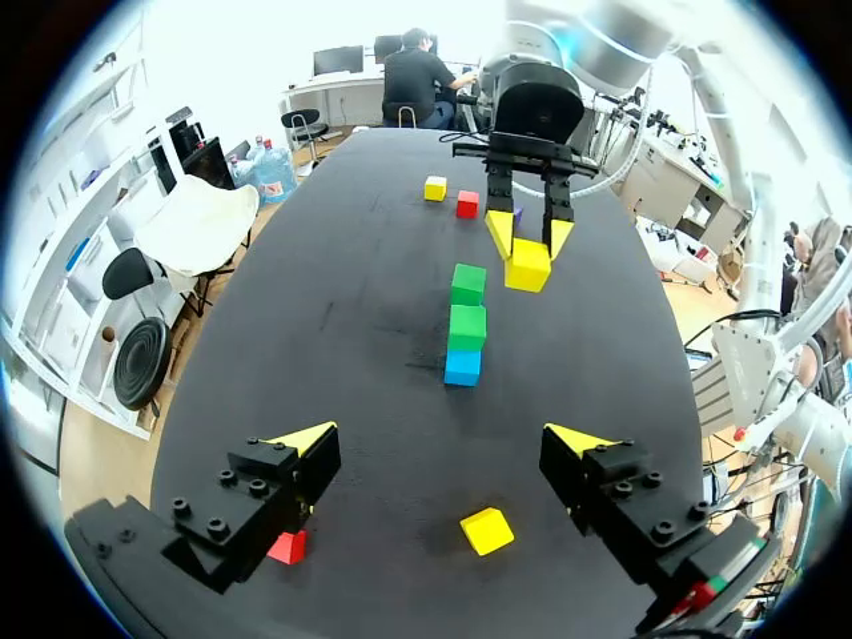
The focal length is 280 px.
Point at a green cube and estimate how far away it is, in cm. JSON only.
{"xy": [469, 332], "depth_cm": 23.2}
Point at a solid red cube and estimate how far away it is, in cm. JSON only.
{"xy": [469, 200], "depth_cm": 38.5}
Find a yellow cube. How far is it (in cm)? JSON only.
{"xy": [486, 529], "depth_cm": 17.3}
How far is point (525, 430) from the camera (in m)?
0.246
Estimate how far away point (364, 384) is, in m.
0.263
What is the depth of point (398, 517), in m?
0.199
